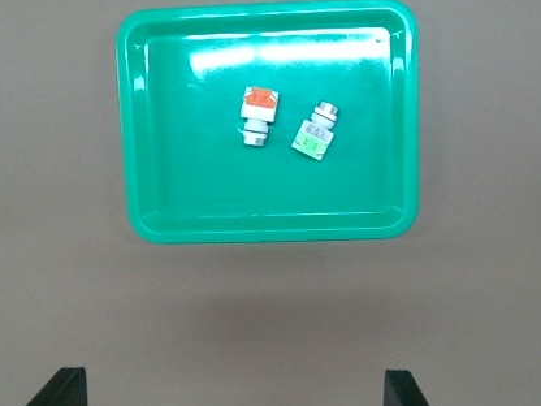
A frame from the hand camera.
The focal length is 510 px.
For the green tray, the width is 12.8 inches.
